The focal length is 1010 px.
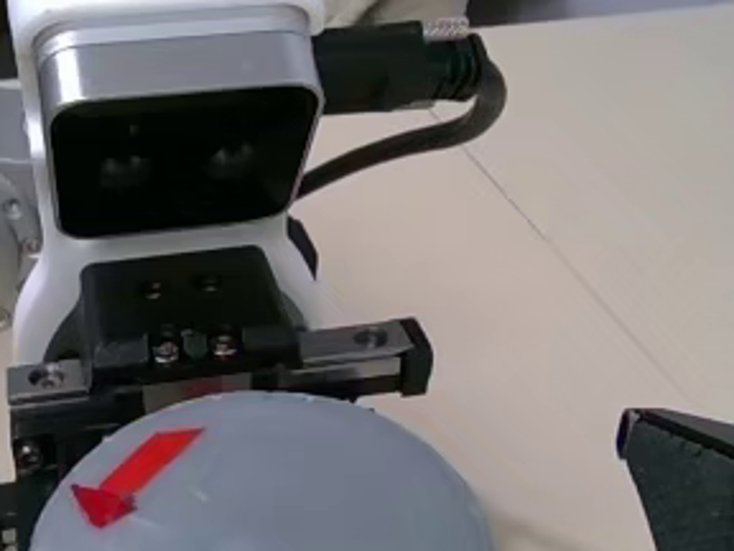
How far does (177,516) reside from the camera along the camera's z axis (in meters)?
0.091

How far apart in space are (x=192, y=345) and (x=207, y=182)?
0.091 ft

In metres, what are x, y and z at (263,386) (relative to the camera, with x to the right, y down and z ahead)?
(-0.018, 0.019, 0.174)

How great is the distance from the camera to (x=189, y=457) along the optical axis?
98 mm

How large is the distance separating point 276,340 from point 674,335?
0.356 metres

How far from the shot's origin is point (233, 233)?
0.625 feet

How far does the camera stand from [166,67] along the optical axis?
0.149 metres

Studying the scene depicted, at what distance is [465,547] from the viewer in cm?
9.5

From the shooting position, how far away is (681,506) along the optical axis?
97 millimetres

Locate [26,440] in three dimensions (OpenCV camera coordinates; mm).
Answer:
(-58, 28, 167)

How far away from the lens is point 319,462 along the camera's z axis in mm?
98

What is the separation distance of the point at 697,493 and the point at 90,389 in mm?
105

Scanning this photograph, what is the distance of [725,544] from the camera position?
90mm

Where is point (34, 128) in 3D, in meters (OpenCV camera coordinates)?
(-0.052, -0.023, 0.155)

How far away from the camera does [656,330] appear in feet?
1.633
